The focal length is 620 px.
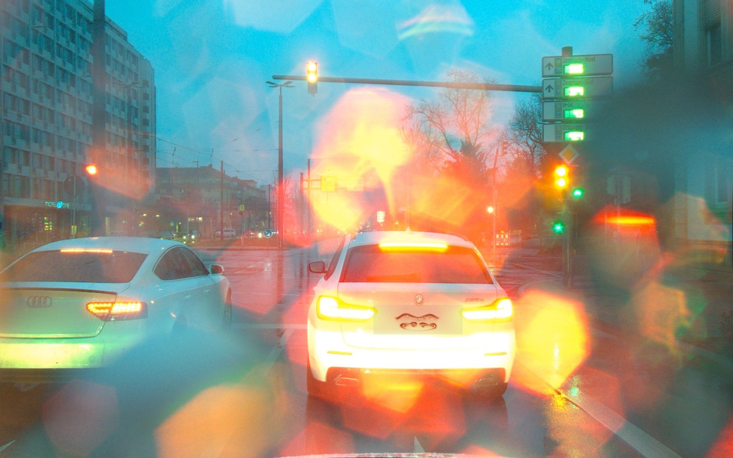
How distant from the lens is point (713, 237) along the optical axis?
16879 millimetres

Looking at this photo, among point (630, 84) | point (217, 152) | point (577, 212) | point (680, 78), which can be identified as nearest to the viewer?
point (630, 84)

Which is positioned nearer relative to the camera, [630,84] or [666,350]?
[666,350]

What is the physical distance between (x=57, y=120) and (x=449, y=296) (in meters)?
84.6

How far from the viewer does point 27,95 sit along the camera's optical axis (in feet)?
233

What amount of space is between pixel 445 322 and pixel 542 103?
42.0ft

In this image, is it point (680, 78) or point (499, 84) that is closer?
point (499, 84)

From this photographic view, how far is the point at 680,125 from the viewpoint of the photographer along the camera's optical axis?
60.1 feet

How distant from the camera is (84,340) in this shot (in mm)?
4972

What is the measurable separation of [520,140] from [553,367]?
12581 mm

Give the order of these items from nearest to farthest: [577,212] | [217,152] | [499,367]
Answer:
[499,367] → [217,152] → [577,212]

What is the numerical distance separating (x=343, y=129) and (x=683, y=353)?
205 feet

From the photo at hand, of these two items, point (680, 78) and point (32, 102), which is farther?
point (32, 102)

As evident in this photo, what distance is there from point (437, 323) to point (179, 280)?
2.81 meters

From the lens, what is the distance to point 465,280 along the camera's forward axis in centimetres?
488

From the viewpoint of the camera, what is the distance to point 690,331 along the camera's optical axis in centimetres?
884

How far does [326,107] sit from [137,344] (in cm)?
6470

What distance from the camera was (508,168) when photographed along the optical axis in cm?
1670

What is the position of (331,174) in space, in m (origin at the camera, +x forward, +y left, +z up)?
(69.38, 4.59, 5.41)

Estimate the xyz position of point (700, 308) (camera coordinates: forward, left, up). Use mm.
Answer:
(10984, -5844, -1410)

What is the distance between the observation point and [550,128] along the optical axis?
16380 millimetres

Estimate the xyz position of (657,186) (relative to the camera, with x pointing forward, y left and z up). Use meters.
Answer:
(15.81, -7.32, 0.95)

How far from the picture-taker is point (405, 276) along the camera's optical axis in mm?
4892
